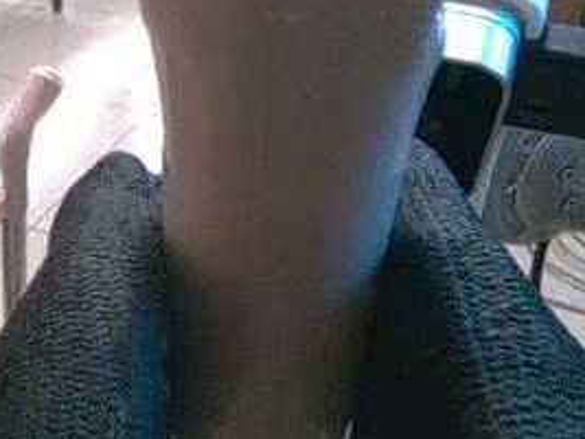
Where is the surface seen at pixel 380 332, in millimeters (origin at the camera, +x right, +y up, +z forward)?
(8, -10, 84)

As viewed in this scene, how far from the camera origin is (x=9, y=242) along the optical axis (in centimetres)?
67.8

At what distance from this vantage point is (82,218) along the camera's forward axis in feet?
0.266

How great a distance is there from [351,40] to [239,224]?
18mm

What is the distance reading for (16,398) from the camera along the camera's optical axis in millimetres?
63

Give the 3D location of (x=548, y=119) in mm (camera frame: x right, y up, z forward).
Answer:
(49, 20, 177)

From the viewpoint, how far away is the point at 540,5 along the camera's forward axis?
0.172m

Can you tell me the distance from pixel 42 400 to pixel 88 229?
0.068 feet

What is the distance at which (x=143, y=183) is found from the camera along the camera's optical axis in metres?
0.084

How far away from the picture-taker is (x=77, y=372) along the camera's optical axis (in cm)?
6.5

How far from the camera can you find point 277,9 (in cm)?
6.2

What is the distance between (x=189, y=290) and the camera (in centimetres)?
7.8

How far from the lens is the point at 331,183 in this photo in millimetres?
70

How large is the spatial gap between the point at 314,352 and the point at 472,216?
0.019 m

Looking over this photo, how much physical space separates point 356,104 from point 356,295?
19 millimetres

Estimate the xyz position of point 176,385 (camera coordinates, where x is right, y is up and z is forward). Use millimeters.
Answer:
(-11, -16, 86)
